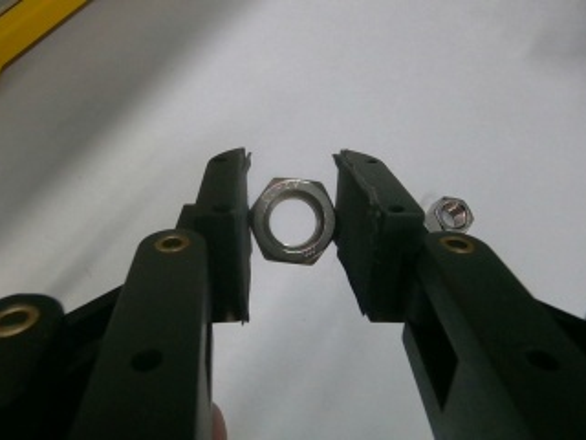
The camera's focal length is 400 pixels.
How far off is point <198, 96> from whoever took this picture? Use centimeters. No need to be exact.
23 cm.
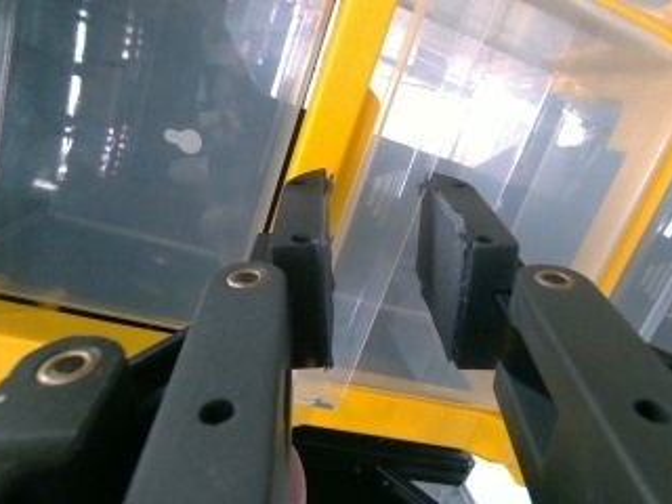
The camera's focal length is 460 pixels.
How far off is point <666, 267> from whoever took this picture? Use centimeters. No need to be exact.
13 cm.
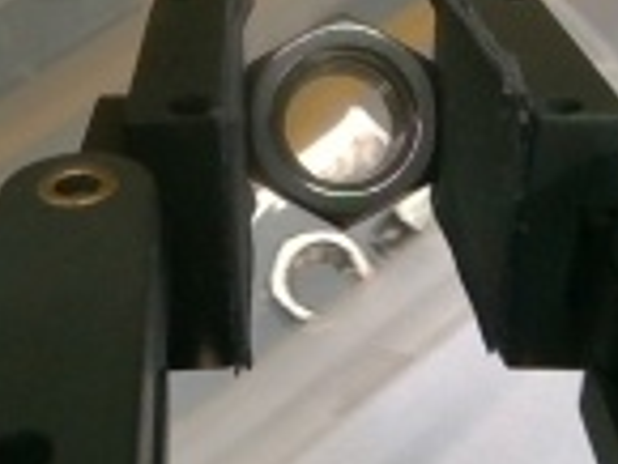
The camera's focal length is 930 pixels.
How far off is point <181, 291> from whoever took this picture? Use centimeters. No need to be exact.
9 cm.
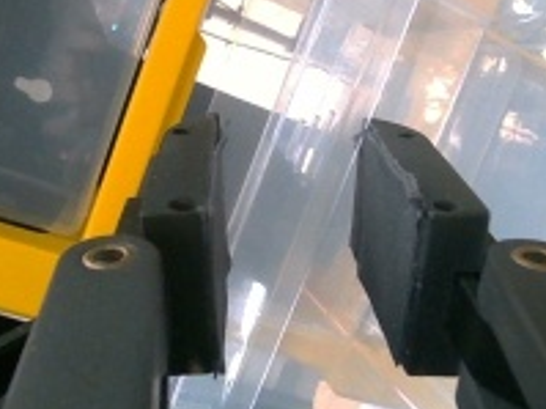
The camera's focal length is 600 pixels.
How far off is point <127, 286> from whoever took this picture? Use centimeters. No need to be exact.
7 cm.
